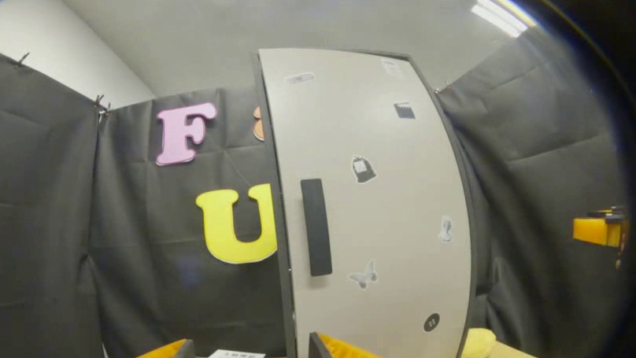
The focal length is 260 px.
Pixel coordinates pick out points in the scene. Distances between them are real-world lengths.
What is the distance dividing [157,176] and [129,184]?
7.9cm

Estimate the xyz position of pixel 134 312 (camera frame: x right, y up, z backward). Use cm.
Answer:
(-41.4, -34.9, -38.8)

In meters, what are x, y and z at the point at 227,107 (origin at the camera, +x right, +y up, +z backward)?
(-0.210, 0.210, -0.577)

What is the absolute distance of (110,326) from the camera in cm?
35.4

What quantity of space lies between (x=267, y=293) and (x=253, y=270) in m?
0.07

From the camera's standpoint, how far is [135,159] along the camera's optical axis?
49.2cm

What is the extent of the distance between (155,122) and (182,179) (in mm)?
201

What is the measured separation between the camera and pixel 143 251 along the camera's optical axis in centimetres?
43.8

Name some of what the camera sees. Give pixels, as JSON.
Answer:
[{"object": "black vertical handle", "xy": [316, 226]}]

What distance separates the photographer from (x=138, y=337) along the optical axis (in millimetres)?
370

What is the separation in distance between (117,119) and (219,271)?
539 millimetres

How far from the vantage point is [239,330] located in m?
0.44

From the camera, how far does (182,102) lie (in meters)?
0.56

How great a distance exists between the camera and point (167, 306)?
16.36 inches

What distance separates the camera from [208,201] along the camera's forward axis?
497mm
